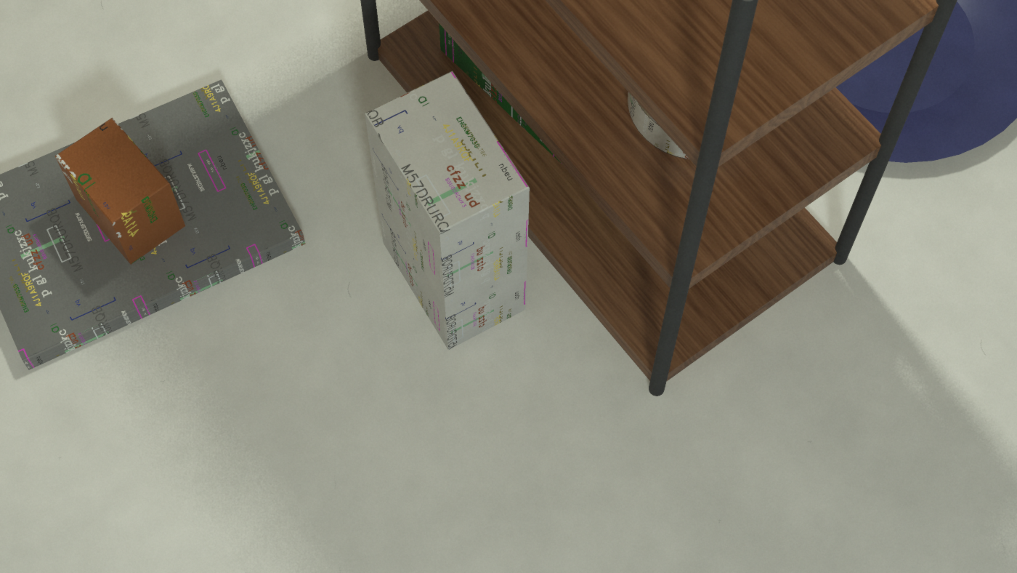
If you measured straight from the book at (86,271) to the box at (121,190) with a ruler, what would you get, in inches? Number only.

3.1

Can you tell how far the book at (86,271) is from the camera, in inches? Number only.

46.0

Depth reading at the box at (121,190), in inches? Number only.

44.2

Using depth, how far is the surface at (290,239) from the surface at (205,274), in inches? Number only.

2.5

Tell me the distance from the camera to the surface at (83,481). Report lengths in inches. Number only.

44.1

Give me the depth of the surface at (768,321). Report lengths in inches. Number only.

46.2

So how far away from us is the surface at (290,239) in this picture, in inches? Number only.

46.5

